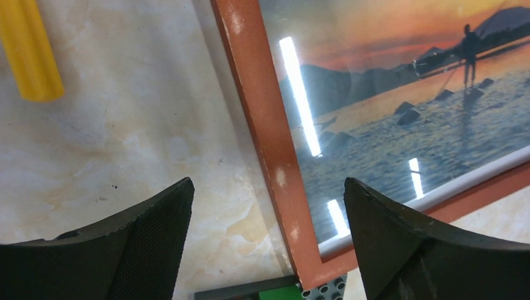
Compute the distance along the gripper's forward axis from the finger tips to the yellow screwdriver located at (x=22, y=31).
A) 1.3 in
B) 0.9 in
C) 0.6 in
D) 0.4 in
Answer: A
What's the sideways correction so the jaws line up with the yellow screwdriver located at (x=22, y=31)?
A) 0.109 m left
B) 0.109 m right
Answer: A
